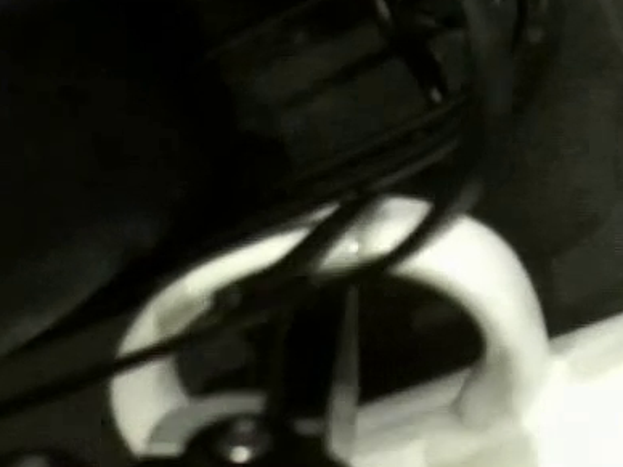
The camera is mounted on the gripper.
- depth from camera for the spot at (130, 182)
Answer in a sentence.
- The range from the camera to the spot at (130, 182) is 18.4 cm.
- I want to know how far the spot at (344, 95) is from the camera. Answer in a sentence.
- The spot at (344, 95) sits 23.1 cm from the camera.
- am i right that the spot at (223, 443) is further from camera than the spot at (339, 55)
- No
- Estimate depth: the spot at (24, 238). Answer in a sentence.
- The estimated depth of the spot at (24, 238) from the camera is 16.0 cm.
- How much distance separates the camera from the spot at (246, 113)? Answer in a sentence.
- The spot at (246, 113) has a depth from the camera of 22.8 cm.
